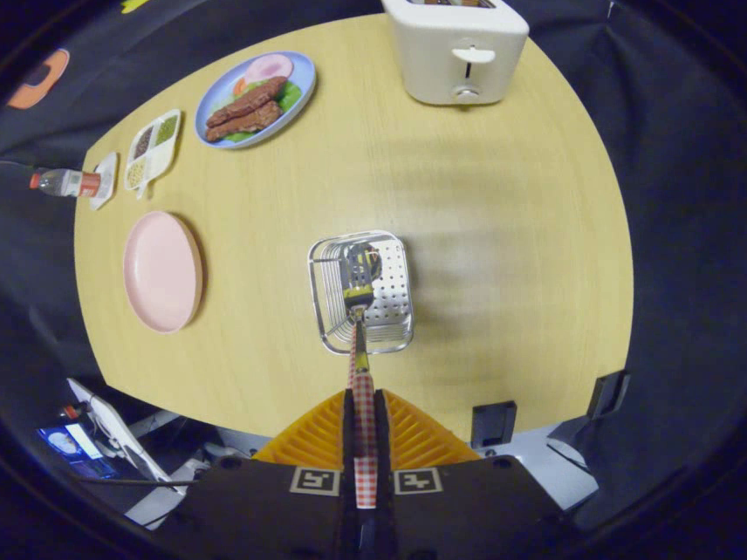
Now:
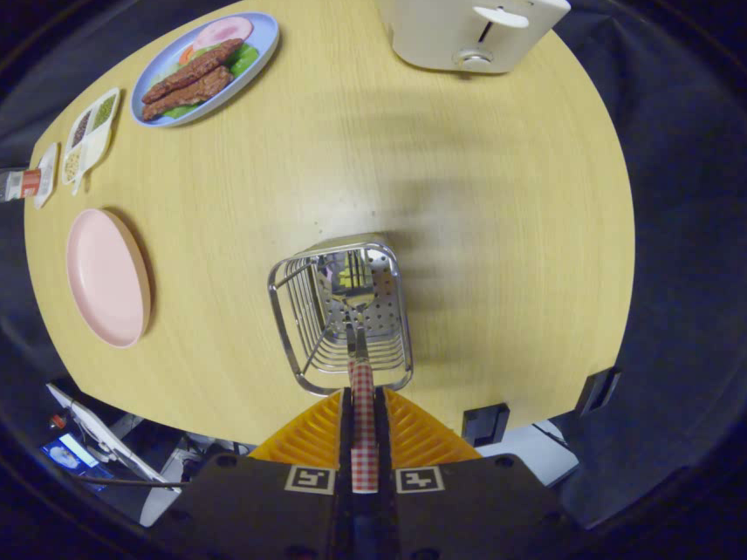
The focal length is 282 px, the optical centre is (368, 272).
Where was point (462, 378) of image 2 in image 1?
[470, 375]
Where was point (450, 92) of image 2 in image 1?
[452, 123]
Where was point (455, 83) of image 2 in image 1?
[455, 115]
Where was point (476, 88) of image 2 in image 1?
[472, 118]
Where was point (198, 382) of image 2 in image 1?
[231, 370]
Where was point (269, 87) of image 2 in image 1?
[311, 124]
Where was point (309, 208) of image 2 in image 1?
[342, 220]
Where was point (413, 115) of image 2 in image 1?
[424, 146]
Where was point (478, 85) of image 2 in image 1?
[474, 115]
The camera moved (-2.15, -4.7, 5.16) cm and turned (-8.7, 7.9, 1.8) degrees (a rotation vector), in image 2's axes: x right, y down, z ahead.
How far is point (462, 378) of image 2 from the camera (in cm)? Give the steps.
In image 1: (470, 375)
Lens distortion: too large to triangulate
Depth ~ 27.5 cm
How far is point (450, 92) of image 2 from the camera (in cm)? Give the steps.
In image 1: (452, 123)
Lens distortion: too large to triangulate
Depth ~ 20.7 cm
